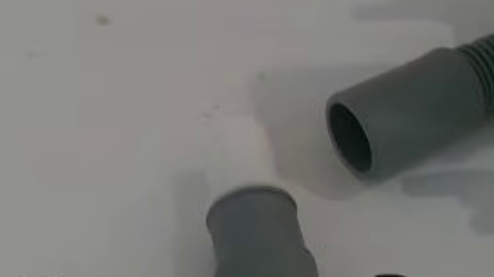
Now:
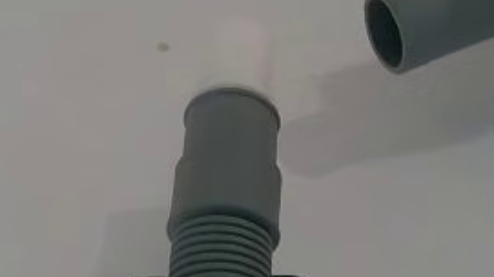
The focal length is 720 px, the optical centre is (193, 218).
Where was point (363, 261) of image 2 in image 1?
out of view
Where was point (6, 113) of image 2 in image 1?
out of view
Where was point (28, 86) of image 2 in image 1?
out of view
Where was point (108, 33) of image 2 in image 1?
[67, 13]
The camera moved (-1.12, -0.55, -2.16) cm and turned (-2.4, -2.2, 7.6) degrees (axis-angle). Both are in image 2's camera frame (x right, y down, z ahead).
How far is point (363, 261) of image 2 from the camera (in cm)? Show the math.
In image 1: out of view, so can't triangulate
Depth ≈ 19.8 cm
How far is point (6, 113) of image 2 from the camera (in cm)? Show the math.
In image 1: out of view, so can't triangulate
Depth ≈ 23.0 cm
